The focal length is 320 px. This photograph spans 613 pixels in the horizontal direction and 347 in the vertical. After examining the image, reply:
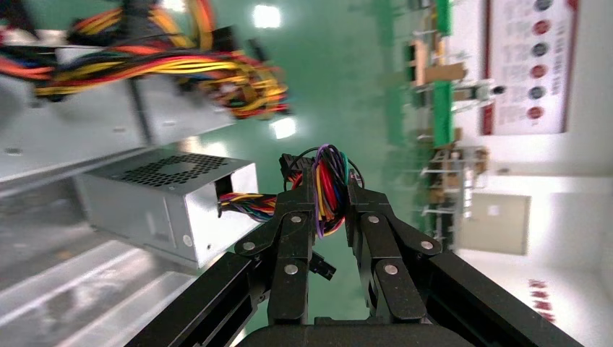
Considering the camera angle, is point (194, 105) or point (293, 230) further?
point (194, 105)

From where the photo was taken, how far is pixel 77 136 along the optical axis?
18.5 centimetres

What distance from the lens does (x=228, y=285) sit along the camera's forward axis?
3.34 inches

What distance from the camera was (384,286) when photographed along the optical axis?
0.267ft

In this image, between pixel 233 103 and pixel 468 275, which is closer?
pixel 468 275

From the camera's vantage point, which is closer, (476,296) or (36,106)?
(476,296)

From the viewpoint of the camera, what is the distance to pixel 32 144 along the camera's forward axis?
16.7 cm

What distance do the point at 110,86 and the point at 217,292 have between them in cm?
18.0

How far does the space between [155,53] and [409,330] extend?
0.171 m

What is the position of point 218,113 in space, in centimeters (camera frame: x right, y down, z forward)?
(-7.9, -5.5, 27.6)

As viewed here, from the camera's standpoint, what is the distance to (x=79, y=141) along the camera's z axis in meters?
0.187

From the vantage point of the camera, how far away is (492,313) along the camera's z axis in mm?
75

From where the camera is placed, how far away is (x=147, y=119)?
8.66 inches

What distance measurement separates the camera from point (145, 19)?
0.209m

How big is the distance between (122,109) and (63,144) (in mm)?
42

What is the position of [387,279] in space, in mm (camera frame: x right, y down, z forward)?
(21, 27, 84)
